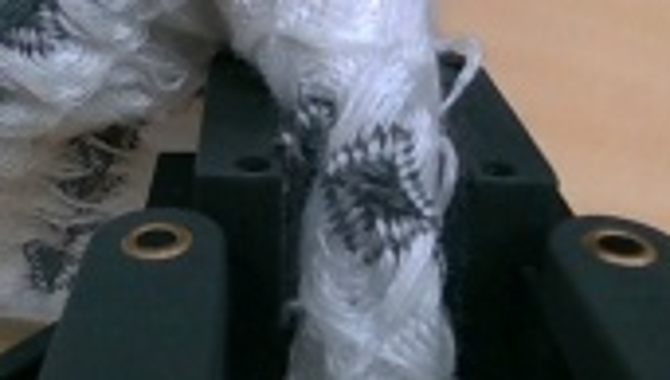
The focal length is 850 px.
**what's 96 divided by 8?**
96 divided by 8 is 12.

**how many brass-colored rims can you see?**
There are two brass-colored rims.

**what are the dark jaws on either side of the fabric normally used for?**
gripping and holding objects

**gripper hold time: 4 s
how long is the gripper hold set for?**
4 seconds

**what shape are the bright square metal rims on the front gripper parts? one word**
Round

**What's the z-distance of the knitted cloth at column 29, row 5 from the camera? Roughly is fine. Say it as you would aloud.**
ninety-two millimetres

